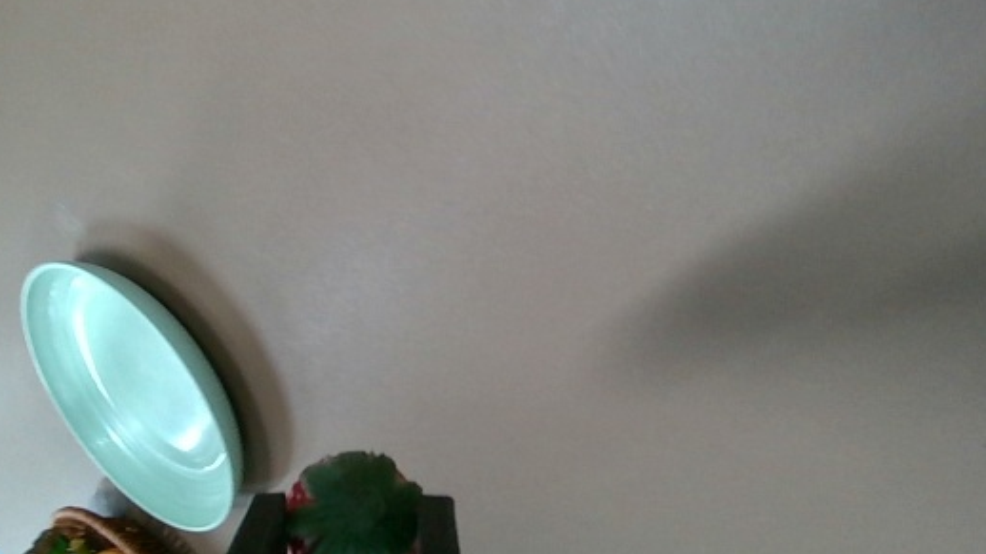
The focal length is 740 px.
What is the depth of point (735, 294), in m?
0.228
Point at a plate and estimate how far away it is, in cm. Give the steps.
Position in the image: (126, 377)
Opposite edges: (51, 262), (222, 519)
Size in the image = sqrt((222 - 51)**2 + (519 - 262)**2) = 309 px
Real size ~ 19.8 cm
Depth = focal length * real size / size in the image = 740 * 19.8 / 309 = 47.4 cm
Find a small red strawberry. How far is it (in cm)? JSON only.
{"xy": [351, 505], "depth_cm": 14.6}
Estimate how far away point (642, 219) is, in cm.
23.6
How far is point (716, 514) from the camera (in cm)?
26.7
